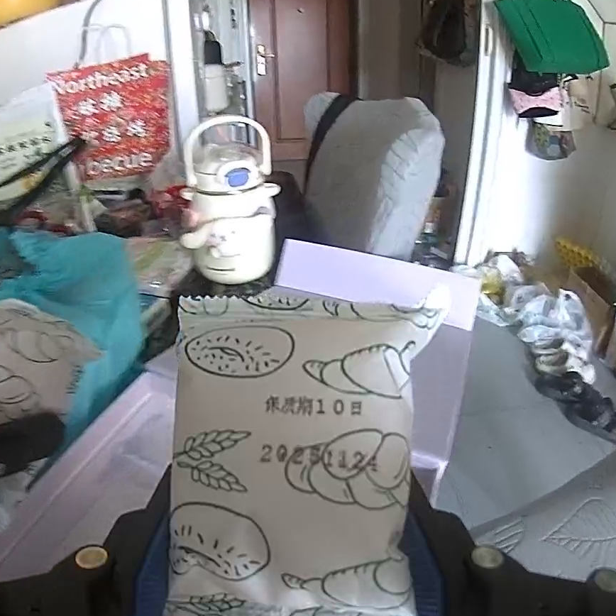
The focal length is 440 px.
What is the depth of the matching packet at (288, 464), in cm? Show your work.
Actual size ~ 5.2 cm
Edges: (171, 458), (411, 471)
Size in pixels = sqrt((411 - 171)**2 + (471 - 458)**2) = 240 px
Depth = focal length * actual size / size in pixels = 440 * 5.2 / 240 = 9.5 cm
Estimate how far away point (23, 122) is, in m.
0.542
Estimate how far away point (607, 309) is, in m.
1.385
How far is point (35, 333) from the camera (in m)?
0.152
